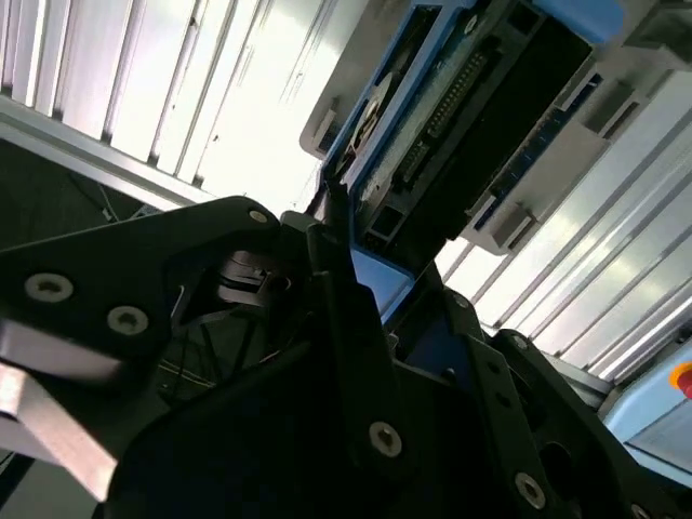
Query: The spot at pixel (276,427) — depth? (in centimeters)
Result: 6.7 cm
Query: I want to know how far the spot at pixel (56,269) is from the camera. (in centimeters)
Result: 6.7 cm
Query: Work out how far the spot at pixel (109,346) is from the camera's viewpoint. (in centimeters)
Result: 6.0 cm
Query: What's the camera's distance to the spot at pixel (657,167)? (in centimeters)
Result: 34.7 cm
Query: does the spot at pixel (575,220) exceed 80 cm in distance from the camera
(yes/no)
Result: No
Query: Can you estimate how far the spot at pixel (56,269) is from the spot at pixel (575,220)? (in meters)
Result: 0.394 m
